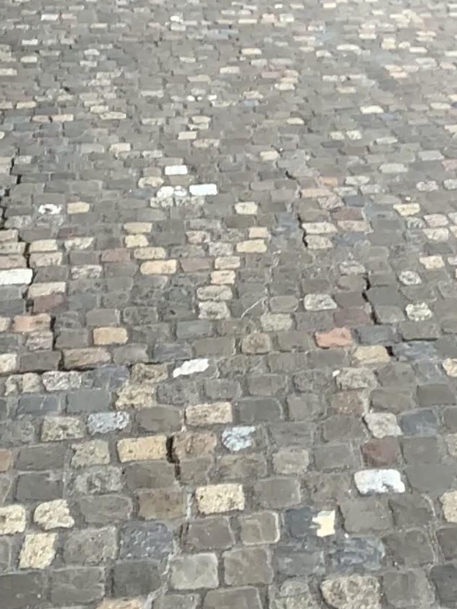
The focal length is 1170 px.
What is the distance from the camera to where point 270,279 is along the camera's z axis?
3.24 meters

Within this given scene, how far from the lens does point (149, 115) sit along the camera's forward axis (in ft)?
14.6

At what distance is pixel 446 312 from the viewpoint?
304cm

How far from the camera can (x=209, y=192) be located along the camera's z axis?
3838 millimetres

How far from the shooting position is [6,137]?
14.0 feet

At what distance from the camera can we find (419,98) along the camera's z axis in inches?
180

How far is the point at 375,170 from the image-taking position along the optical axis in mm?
3985
